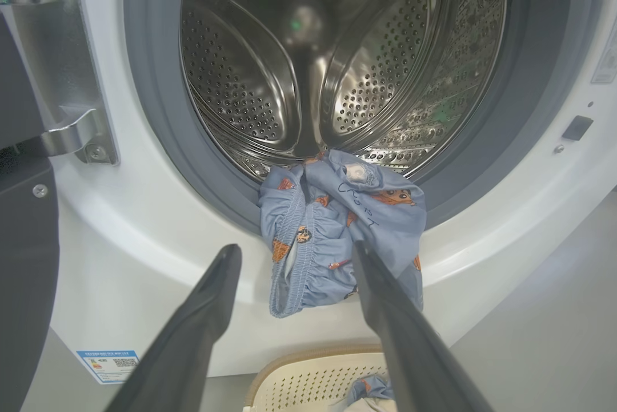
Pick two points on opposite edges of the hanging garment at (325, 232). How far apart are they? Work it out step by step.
Actual size ≈ 15.5 cm
Edge pixels: (261, 236), (424, 228)
Apparent size = √((424 - 261)² + (236 - 228)²) = 163 px
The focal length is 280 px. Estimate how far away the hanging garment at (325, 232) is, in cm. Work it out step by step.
Depth = focal length · actual size / apparent size = 280 · 15.5 / 163 = 26.6 cm
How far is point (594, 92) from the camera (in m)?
0.229
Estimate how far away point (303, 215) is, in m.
0.257
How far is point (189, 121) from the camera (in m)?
0.190
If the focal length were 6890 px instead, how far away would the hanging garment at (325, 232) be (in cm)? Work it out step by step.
Depth = focal length · actual size / apparent size = 6890 · 15.5 / 163 = 655.2 cm
